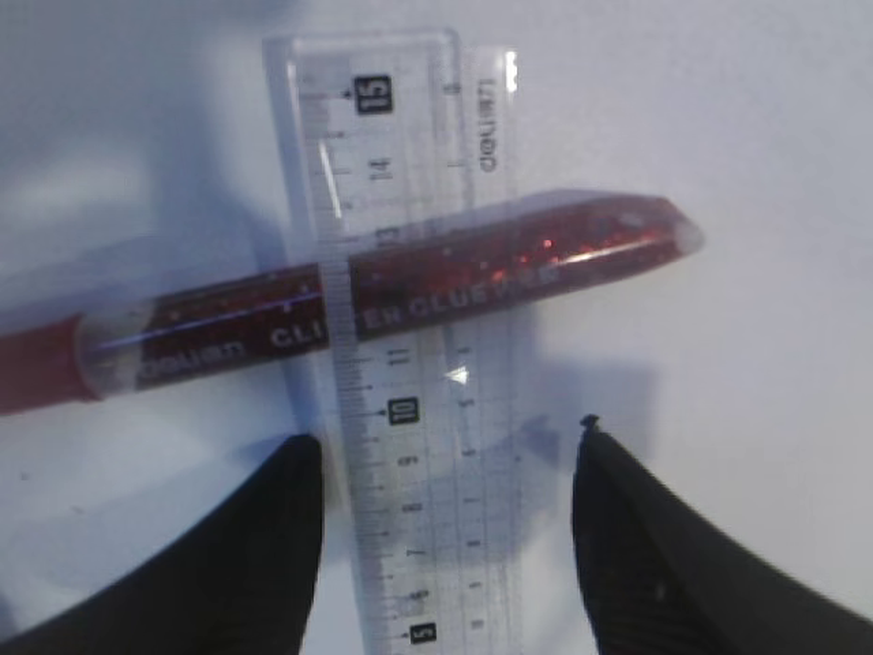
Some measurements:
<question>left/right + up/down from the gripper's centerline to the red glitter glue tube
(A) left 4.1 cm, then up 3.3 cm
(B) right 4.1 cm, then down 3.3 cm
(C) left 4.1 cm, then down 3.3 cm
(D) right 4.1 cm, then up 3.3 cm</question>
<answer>A</answer>
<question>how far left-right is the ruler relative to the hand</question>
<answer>left 0.3 cm</answer>
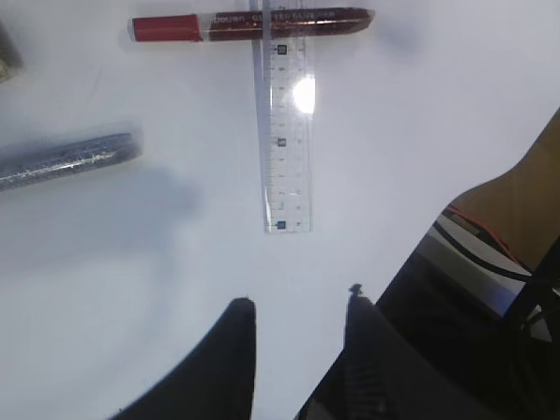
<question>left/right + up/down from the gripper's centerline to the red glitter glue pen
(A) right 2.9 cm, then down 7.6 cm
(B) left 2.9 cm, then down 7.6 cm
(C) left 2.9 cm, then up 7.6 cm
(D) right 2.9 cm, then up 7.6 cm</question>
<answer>C</answer>
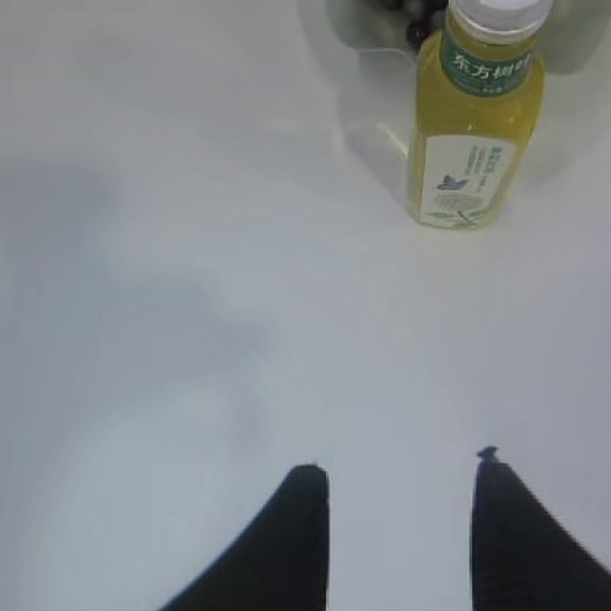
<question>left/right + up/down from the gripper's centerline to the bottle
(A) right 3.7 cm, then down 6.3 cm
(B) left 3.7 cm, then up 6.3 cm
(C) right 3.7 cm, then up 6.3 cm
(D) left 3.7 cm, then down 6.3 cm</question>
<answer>C</answer>
